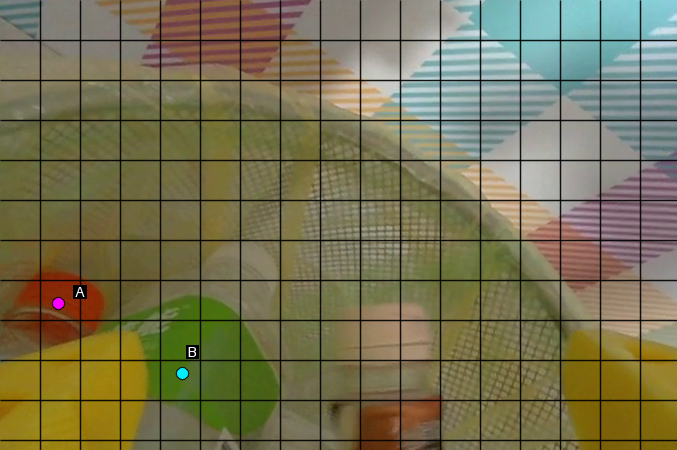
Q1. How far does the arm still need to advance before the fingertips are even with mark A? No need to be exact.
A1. 81mm

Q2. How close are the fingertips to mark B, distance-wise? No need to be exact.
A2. 64mm

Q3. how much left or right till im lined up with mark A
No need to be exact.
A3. left: 106mm

